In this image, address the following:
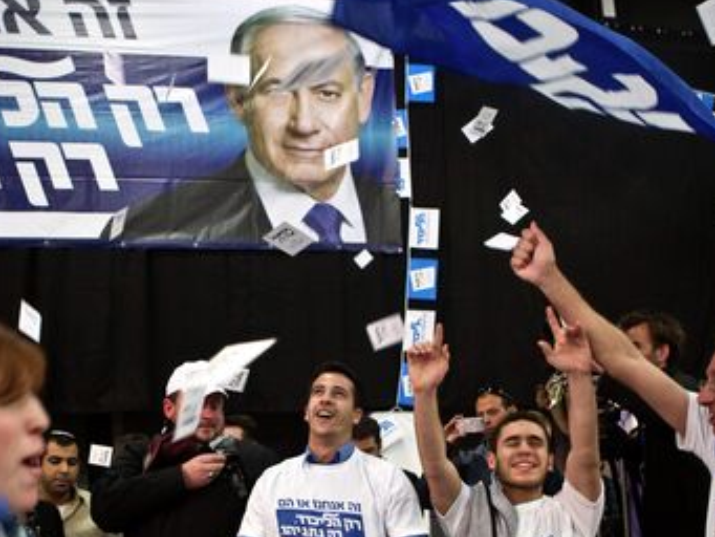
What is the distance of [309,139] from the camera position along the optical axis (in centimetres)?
665

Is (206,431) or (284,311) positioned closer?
(206,431)

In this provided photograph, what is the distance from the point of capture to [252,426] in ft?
18.8

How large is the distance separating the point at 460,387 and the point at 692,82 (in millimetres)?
3013

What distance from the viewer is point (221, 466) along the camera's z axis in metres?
3.84

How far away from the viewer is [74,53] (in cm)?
640

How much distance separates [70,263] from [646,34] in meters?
4.54

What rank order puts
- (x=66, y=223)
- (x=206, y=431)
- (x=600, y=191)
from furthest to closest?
(x=600, y=191)
(x=66, y=223)
(x=206, y=431)

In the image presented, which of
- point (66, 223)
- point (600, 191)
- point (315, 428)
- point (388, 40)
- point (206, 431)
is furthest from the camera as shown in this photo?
point (600, 191)

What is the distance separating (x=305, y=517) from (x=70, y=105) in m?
3.91

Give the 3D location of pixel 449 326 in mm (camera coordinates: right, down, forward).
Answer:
(625, 393, 6877)

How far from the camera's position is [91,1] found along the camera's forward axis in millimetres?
6497

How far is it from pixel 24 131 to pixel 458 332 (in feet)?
10.3

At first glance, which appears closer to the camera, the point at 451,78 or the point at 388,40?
the point at 388,40

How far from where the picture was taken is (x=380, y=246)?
674 cm

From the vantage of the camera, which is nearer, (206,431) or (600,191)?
(206,431)

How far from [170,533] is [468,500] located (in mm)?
1184

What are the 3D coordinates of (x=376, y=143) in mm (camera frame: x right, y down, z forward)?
(124, -834, 6778)

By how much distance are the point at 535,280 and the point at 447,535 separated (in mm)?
936

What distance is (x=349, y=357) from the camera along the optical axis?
21.7ft

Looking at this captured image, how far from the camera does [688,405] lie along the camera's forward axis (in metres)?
3.30

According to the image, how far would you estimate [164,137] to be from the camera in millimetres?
6467

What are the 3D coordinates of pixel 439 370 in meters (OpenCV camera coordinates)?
(0.27, 0.34, 3.34)
